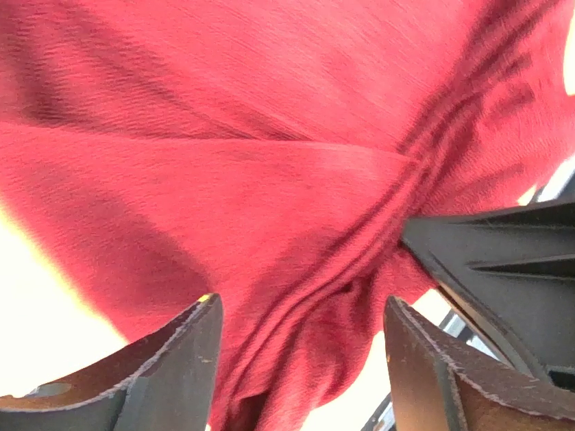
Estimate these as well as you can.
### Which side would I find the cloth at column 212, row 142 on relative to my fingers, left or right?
left

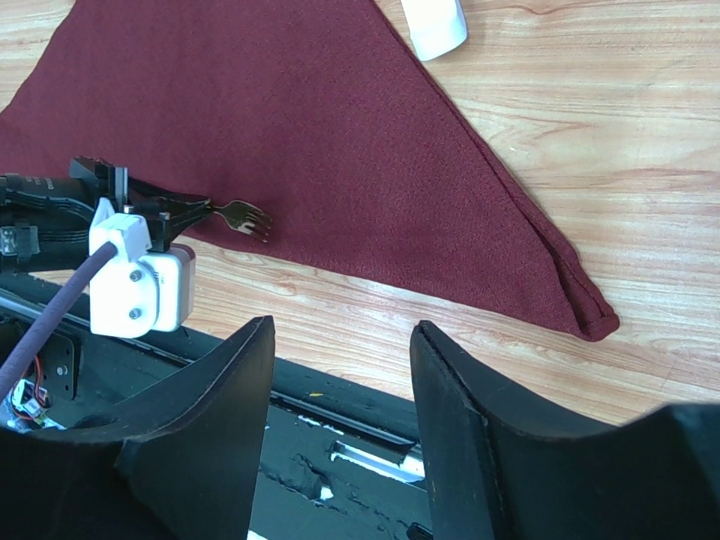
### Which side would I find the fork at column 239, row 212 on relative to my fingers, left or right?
left

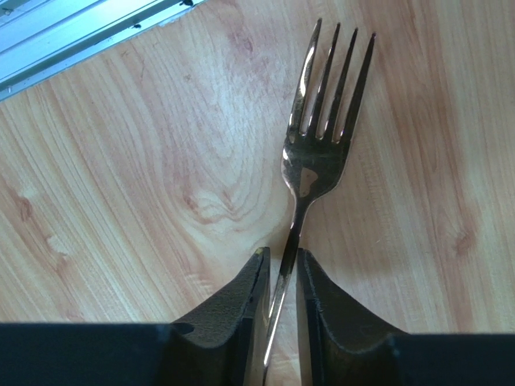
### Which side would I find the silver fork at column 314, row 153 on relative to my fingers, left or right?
right

